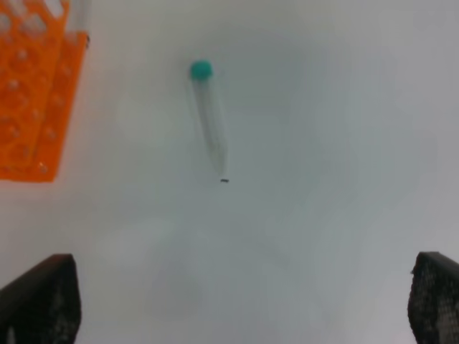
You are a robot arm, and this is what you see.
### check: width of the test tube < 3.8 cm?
yes

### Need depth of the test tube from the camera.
42.1 cm

